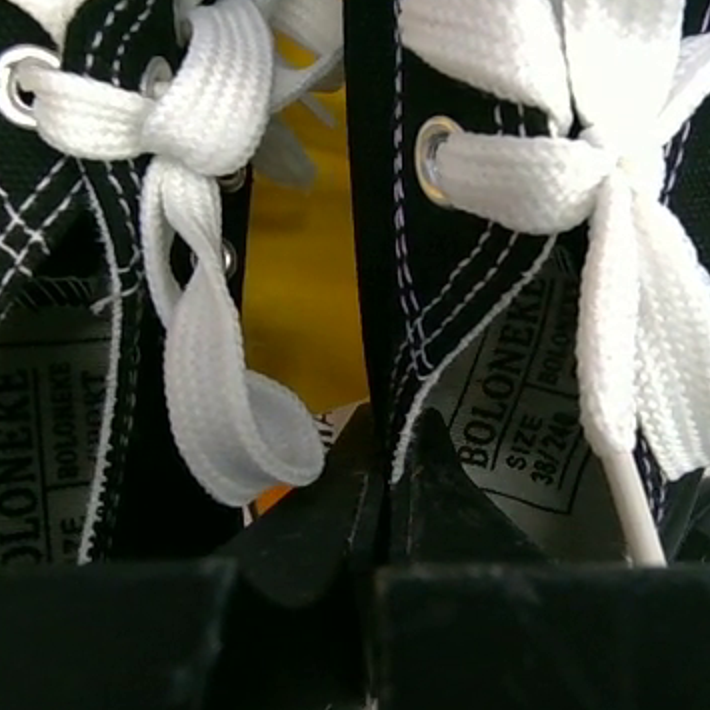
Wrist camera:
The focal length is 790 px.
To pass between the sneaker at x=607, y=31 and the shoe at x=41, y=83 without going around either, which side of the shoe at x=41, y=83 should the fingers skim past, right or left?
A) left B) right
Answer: B) right
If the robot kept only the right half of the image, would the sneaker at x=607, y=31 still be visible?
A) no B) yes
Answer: B) yes
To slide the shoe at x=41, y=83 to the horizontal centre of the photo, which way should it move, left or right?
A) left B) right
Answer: B) right
